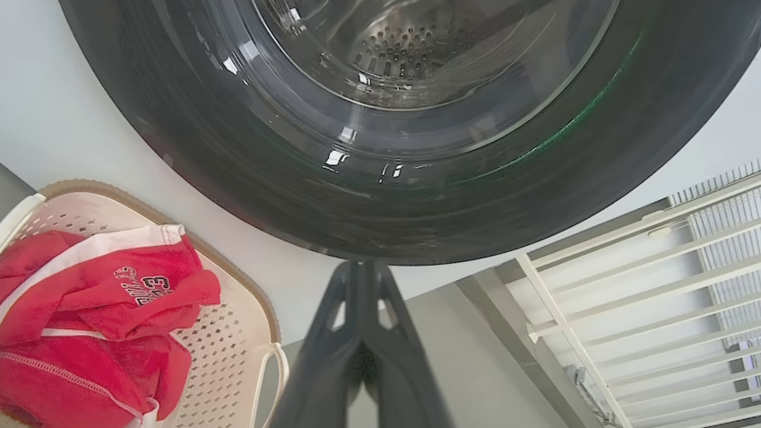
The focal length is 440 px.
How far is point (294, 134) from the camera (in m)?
0.38
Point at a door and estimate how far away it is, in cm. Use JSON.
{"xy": [219, 112], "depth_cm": 35.4}
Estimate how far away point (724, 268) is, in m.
1.36
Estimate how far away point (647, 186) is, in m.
0.39
